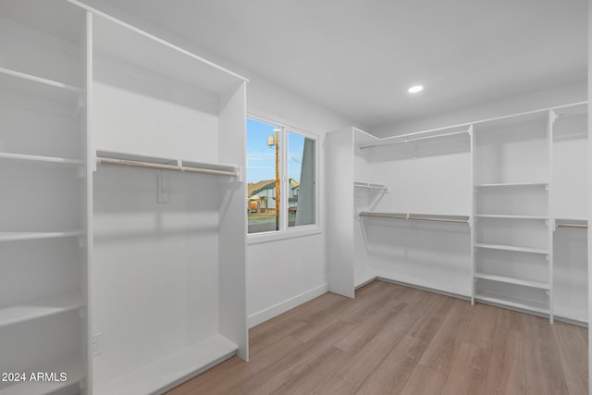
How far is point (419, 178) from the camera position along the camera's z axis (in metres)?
3.78

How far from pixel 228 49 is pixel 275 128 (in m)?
0.93

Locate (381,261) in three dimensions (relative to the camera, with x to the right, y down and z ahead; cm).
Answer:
(139, 104, 412)

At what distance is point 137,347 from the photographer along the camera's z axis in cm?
178

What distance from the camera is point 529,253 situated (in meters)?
2.95

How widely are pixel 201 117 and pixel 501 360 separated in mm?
3157

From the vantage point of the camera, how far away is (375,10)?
1731mm

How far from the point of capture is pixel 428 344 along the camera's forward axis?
7.37 ft

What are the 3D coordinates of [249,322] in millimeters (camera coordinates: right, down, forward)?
(-466, 1247, 2527)

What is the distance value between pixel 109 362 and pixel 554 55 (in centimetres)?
427

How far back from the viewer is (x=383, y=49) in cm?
219

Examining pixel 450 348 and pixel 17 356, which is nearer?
pixel 17 356

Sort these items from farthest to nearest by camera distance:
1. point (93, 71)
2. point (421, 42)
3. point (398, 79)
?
point (398, 79) > point (421, 42) > point (93, 71)

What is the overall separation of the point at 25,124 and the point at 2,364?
50.0 inches

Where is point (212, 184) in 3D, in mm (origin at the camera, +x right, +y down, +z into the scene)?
(-730, -113, 2207)

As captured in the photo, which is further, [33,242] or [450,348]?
[450,348]

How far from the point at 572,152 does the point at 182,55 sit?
12.8 feet

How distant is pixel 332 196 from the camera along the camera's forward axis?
11.3 ft

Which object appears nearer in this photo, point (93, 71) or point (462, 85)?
point (93, 71)

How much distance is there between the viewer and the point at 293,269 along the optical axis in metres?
3.02

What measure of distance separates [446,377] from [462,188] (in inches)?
95.9

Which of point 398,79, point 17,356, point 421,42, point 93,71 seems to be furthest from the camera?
point 398,79

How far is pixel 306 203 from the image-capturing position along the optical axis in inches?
131
